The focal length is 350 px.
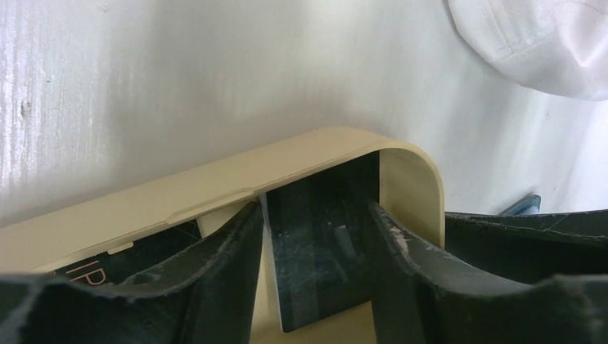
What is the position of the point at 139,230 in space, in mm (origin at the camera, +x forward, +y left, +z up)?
(100, 46, -16)

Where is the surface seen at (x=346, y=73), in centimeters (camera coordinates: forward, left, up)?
(16.1, -2.0, 4.5)

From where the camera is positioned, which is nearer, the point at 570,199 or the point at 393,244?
the point at 393,244

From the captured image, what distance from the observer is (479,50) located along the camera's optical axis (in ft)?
0.596

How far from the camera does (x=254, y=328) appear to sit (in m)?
0.168

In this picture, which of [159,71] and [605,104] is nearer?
[159,71]

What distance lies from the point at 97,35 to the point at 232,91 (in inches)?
1.86

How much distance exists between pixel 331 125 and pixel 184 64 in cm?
7.0

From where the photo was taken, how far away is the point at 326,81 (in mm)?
157

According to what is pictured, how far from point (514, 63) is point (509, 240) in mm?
95

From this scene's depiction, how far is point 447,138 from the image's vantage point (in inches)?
8.16

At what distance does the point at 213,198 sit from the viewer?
0.360ft

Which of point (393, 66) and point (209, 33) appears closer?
point (209, 33)

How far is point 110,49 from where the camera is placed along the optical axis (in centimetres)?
11.6

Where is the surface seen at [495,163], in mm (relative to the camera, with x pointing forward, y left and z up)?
(238, -132, 6)

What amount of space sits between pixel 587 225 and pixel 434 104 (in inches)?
3.62

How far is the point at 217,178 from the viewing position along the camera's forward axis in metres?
0.125

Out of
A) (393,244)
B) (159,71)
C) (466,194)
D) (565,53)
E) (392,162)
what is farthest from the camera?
(466,194)

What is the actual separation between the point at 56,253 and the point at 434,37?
182 mm

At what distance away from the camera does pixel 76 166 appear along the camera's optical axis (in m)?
0.122

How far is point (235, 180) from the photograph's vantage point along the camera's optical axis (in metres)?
0.120

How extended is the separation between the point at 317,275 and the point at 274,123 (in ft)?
0.239

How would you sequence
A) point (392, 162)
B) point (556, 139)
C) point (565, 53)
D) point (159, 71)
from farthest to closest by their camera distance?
point (556, 139)
point (565, 53)
point (392, 162)
point (159, 71)
